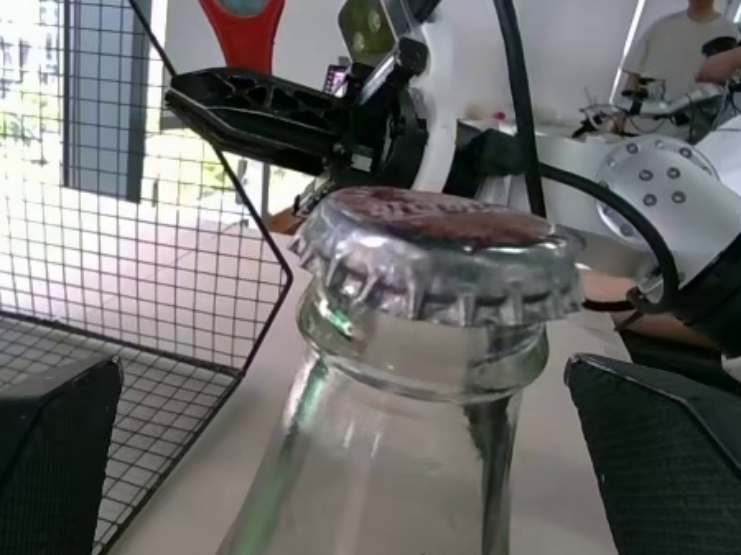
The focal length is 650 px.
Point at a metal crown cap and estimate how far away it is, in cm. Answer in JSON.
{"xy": [417, 256], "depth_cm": 7.7}
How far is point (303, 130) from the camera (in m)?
0.25
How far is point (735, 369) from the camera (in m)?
0.28
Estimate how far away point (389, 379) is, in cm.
7.9
